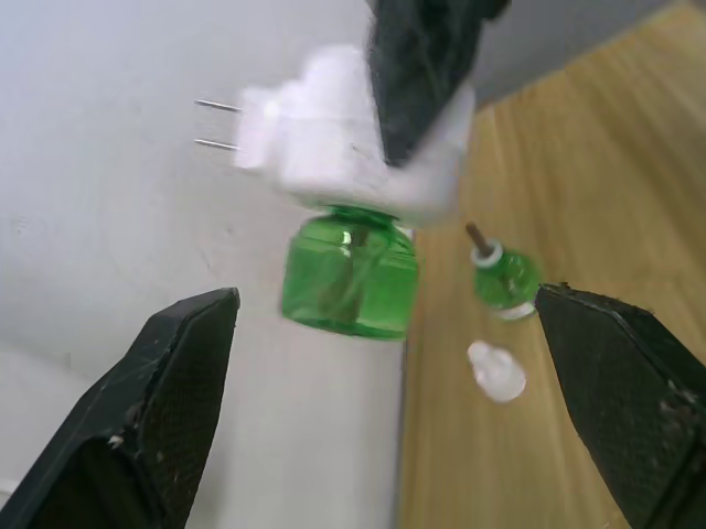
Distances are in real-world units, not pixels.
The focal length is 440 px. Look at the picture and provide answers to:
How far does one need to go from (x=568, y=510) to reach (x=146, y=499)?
0.225 meters

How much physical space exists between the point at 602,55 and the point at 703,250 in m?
0.311

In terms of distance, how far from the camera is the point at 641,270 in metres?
0.280

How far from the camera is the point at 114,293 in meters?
0.182

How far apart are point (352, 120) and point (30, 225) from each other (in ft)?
0.450

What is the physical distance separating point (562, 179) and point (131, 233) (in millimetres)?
351

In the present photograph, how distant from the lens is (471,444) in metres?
0.272

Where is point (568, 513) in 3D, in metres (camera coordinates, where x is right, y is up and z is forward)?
(0.108, -0.124, 0.214)

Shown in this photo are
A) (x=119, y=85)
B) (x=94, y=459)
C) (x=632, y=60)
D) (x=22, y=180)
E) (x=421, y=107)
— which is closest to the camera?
(x=94, y=459)

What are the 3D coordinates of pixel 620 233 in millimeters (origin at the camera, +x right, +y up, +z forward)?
(194, 21, 311)

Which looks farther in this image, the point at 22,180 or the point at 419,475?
the point at 419,475

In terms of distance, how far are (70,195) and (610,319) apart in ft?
0.654

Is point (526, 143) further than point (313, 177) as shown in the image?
Yes

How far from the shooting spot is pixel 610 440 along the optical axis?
73mm

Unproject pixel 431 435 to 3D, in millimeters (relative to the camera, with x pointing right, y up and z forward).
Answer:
(55, -118, 296)

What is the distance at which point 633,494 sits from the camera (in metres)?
0.065

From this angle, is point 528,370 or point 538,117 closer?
point 528,370

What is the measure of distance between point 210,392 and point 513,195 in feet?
1.291

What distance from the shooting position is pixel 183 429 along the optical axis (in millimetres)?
68

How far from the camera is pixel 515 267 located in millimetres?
294

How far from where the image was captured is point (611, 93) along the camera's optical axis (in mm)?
424

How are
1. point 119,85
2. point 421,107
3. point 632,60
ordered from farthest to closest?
point 632,60, point 119,85, point 421,107

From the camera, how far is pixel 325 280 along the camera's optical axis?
111 mm
